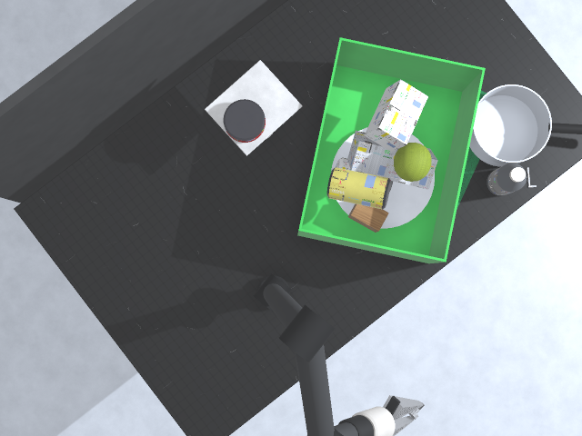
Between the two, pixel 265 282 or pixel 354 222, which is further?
pixel 354 222

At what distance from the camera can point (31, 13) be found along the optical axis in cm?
275.0

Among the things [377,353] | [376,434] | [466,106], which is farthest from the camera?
[377,353]

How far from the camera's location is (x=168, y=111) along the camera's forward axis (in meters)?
2.063

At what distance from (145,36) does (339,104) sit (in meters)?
0.494

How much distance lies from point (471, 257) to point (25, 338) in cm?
133.5

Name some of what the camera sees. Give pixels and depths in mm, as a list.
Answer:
- bottle (506, 179): 1919 mm
- box (396, 115): 1830 mm

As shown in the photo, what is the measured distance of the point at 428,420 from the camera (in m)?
2.675

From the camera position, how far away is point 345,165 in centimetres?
197.6

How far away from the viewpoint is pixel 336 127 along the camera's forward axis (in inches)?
81.01

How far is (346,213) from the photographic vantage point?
6.710ft

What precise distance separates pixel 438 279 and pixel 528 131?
753mm

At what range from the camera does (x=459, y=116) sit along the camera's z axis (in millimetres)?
2022

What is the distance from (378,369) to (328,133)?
0.908m

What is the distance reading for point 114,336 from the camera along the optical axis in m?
2.030

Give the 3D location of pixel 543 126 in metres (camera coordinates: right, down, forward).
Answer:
(0.556, -0.201, 2.016)

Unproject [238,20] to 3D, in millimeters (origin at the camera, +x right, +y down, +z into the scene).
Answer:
(-121, -458, 2119)

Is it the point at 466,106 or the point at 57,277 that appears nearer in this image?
the point at 466,106
